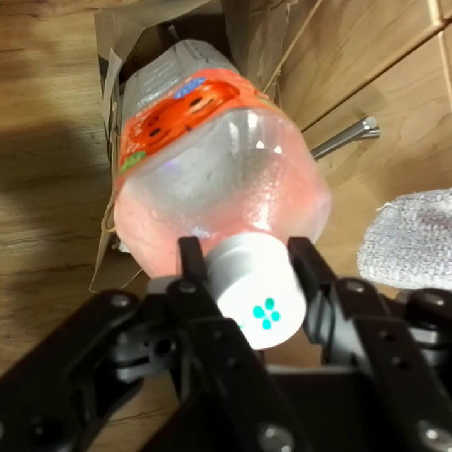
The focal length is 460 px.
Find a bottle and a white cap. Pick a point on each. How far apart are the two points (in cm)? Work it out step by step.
Bottle: pixel (221, 182), depth ≈ 18.3 cm
White cap: pixel (254, 287), depth ≈ 14.7 cm
Offset across the image ≈ 3.7 cm
Depth offset = 18.3 - 14.7 = 3.6 cm
Total distance = sqrt(offset across the image^2 + depth offset^2) = sqrt(3.7^2 + 3.6^2) = 5.2 cm
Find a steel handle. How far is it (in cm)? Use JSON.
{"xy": [363, 130], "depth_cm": 36.5}
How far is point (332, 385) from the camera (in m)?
0.093
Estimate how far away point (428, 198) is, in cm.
27.8
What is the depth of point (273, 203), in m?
0.180
